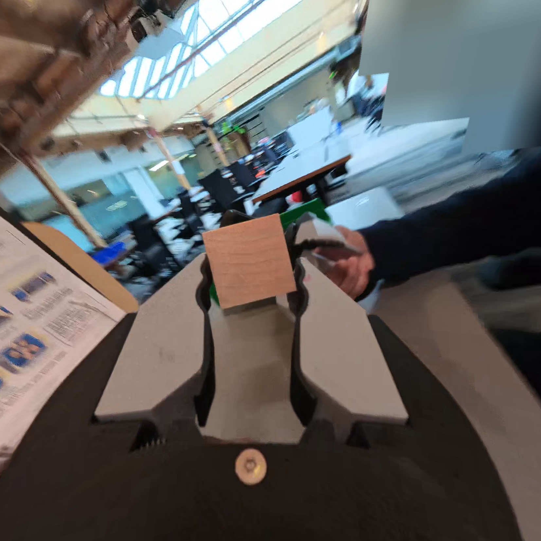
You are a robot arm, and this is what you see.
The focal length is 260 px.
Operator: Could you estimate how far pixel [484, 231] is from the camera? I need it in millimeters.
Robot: 390 millimeters.
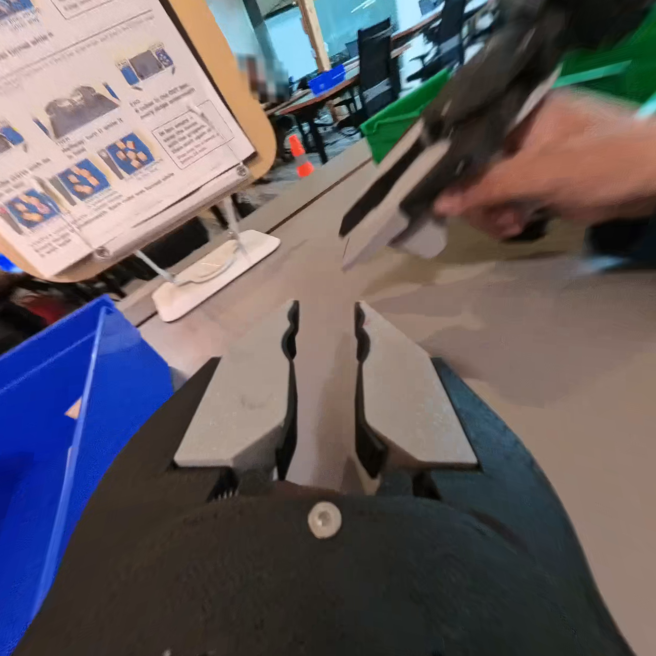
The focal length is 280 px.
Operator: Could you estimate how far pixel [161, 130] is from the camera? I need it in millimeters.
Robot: 322 millimeters.
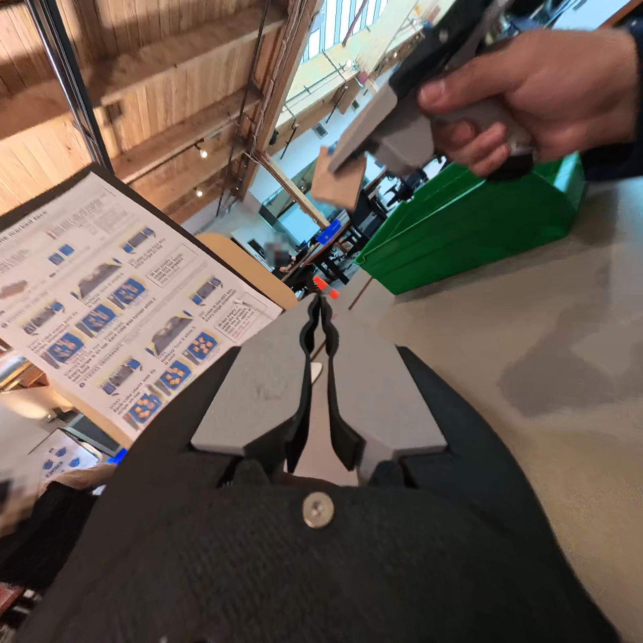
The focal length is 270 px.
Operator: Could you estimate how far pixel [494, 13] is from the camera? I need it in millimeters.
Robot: 172 millimeters.
